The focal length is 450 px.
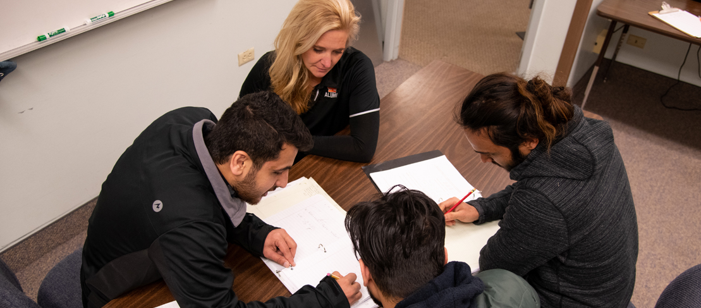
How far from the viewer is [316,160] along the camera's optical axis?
161cm

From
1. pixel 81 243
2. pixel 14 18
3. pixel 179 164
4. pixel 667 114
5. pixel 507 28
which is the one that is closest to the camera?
pixel 179 164

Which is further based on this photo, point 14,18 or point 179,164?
point 14,18

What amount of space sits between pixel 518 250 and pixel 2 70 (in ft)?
6.62

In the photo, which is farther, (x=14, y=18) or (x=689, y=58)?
(x=689, y=58)

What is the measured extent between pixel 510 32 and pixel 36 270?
4149mm

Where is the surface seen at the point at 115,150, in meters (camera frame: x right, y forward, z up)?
(-1.26, 2.43, 0.02)

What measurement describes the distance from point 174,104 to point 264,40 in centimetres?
75

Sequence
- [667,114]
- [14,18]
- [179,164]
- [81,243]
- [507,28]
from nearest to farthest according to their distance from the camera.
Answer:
1. [179,164]
2. [14,18]
3. [81,243]
4. [667,114]
5. [507,28]

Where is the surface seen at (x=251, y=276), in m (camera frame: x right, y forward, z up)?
(-0.27, 1.21, -0.33)

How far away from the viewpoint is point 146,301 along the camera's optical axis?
1.13 meters

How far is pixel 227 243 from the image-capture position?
45.4 inches

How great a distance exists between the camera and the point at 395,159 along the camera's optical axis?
1622mm

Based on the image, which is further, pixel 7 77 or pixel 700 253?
pixel 700 253

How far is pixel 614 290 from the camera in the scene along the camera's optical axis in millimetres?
1164

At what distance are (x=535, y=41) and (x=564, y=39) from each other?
201mm

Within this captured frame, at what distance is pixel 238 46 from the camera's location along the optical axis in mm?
2829

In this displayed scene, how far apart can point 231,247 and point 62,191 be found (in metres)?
1.52

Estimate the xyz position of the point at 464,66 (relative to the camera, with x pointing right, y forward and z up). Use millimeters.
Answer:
(975, 3804, 748)

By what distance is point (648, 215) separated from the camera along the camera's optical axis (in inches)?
98.2

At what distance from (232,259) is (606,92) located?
3341 mm

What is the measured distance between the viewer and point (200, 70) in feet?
8.78

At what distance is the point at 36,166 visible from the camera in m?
2.13
